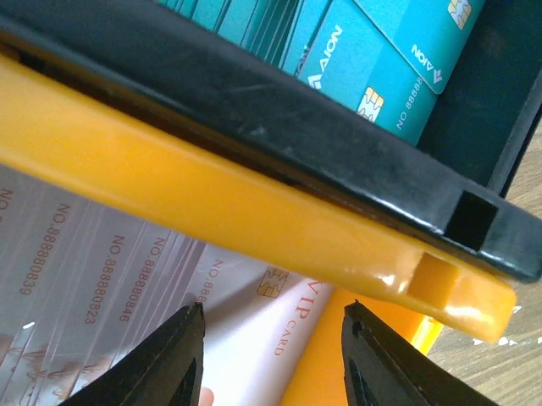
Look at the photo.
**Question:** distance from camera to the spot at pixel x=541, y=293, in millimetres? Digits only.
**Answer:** 160

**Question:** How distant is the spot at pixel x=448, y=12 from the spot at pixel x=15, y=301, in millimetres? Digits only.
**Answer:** 150

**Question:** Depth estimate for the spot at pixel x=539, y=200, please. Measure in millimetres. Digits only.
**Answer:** 151

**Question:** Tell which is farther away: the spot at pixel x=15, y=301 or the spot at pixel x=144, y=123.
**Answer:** spot at pixel x=15, y=301

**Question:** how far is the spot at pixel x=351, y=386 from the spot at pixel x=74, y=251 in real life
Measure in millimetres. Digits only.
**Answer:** 82

